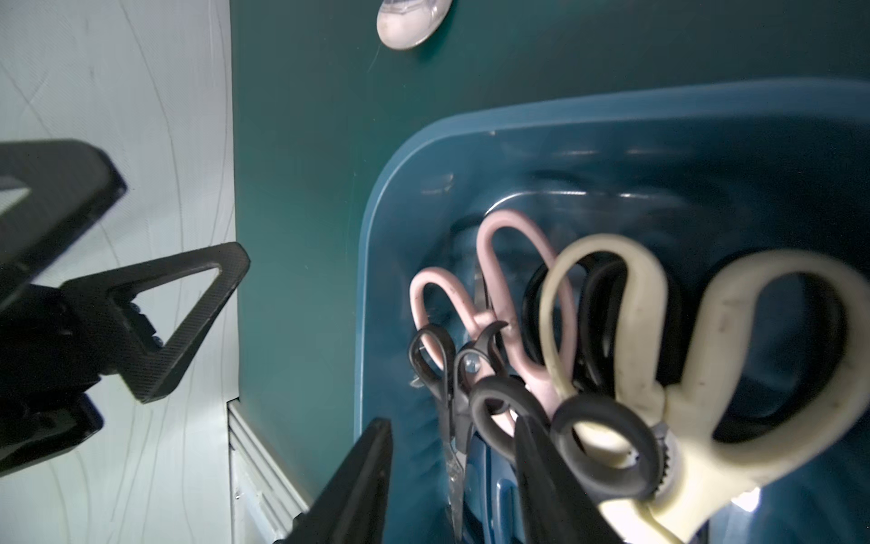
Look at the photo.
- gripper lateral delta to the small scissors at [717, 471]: 85mm to the right.
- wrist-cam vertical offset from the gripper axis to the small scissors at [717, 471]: 5mm down.
